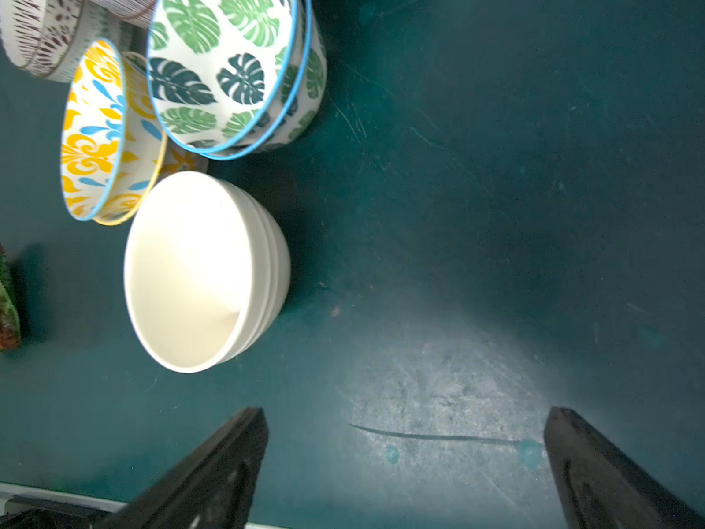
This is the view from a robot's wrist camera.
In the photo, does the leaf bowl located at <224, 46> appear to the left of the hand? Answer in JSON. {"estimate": true}
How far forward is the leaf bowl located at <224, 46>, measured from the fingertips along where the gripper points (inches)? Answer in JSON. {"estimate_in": 7.9}
